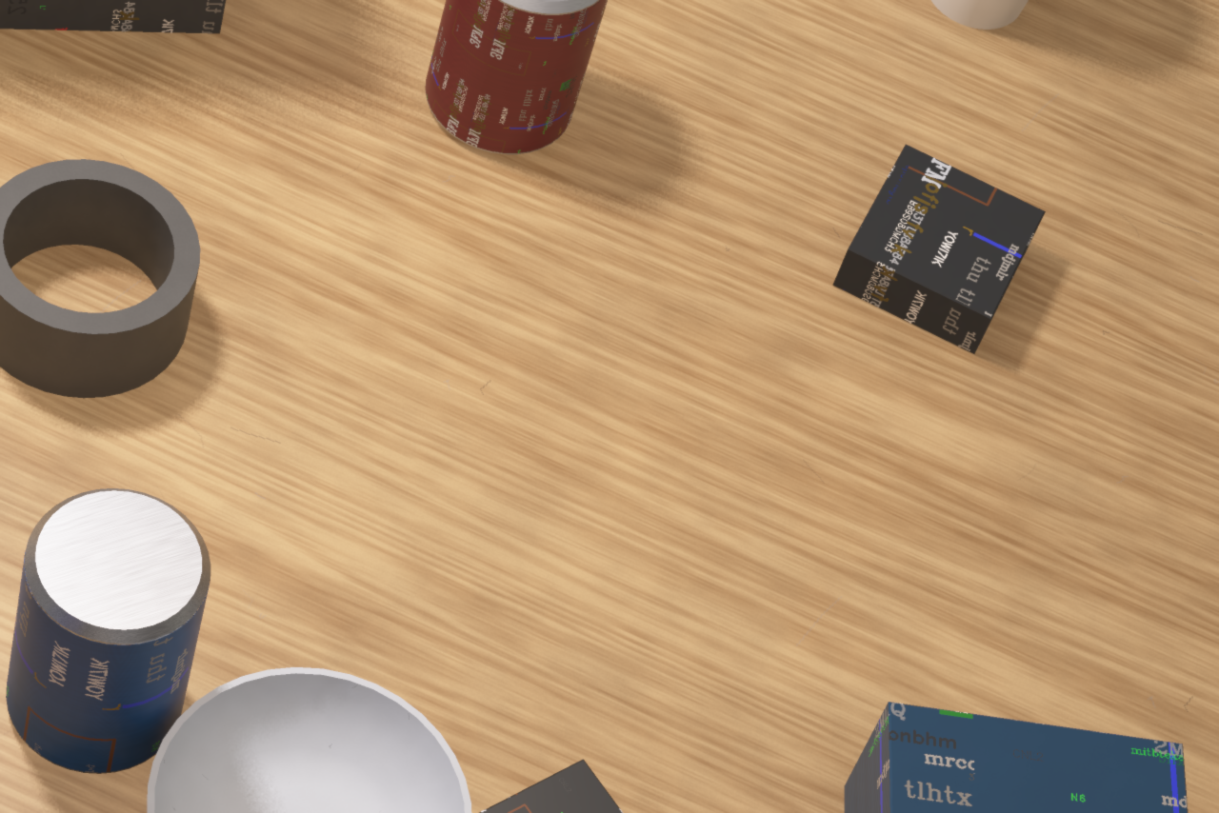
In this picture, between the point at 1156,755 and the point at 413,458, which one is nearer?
the point at 1156,755

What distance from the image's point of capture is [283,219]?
65.15 inches

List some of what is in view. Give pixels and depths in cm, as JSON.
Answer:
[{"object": "can", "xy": [106, 629], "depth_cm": 137.3}]

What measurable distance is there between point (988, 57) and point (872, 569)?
33.9 centimetres

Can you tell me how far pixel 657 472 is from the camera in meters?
1.613

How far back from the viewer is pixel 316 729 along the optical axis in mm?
1479

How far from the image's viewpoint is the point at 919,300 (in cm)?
168.3

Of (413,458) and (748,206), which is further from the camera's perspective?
(748,206)

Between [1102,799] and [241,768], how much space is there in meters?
0.361

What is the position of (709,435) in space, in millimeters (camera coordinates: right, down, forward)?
(47, 14, 1632)

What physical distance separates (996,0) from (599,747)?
1.645 ft

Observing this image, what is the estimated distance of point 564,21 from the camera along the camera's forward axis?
5.348 ft

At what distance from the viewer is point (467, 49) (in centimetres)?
165.7

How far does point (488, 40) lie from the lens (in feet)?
5.393

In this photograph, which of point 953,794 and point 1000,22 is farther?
point 1000,22

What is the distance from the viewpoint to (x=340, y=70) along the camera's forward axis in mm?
1717

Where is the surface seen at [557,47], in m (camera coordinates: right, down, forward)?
(-0.024, -0.169, 1.644)

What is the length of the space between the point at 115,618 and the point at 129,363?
0.689 ft
